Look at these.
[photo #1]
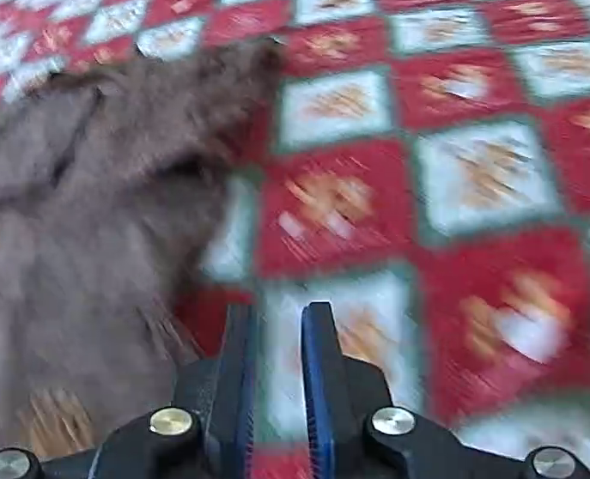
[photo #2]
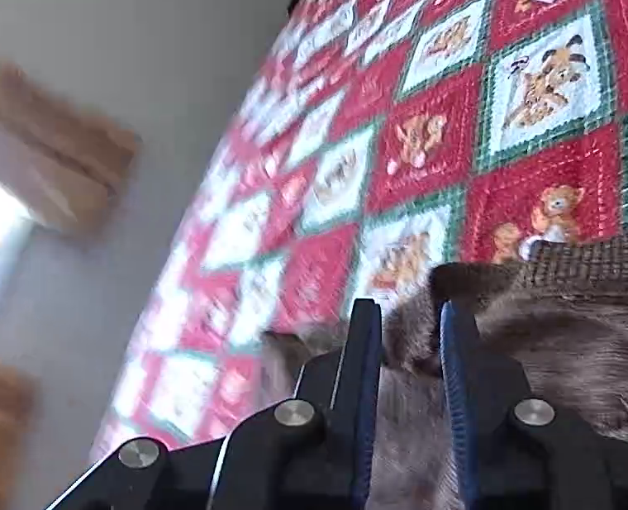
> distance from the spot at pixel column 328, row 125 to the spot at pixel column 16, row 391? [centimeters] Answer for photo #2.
roughly 132.7 centimetres
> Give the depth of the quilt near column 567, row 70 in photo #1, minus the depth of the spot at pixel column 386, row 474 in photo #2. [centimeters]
16.7 centimetres
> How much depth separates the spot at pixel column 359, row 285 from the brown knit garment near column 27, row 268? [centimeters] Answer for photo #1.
roughly 8.0 centimetres
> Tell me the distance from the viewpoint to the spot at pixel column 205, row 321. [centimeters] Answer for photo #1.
roughly 32.1 centimetres
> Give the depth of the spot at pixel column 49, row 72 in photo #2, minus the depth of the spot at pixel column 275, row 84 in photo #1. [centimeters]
98.3 centimetres
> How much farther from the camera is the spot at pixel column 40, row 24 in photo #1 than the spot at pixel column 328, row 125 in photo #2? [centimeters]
26.3 centimetres
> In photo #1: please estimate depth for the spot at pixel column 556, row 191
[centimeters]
roughly 31.3 centimetres
